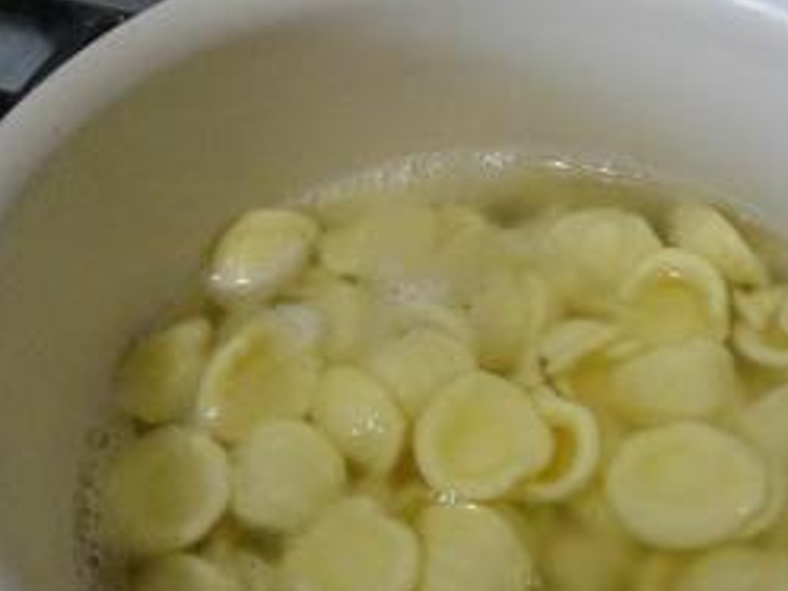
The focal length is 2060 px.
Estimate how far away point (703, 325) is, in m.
0.330
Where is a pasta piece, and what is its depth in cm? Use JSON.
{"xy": [684, 484], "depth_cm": 30.8}
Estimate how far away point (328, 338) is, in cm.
33.4
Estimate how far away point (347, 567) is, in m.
0.301
